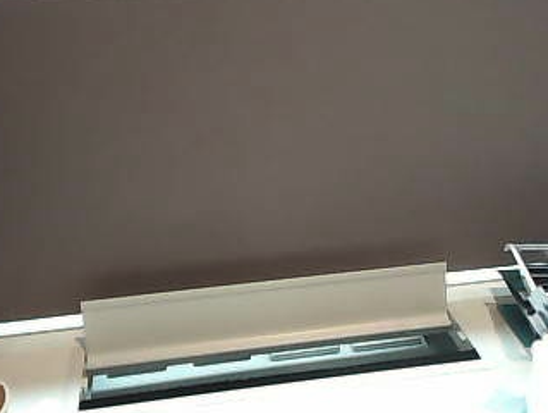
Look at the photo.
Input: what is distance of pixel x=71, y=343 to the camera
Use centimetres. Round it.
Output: around 80 cm
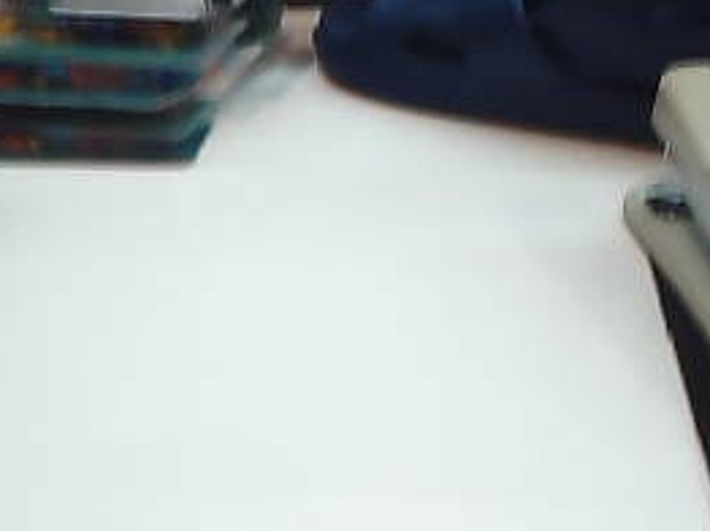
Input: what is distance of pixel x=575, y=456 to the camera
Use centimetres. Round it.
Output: around 38 cm
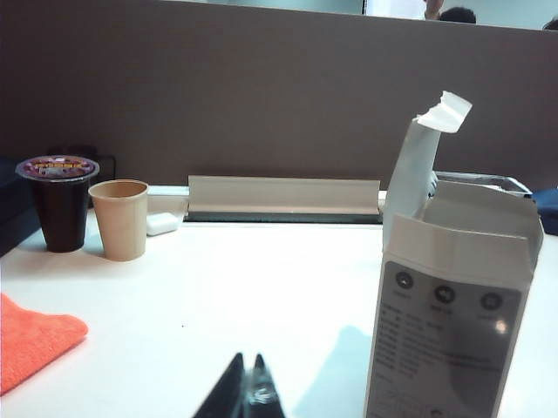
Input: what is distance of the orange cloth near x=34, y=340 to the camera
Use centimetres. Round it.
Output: around 36 cm
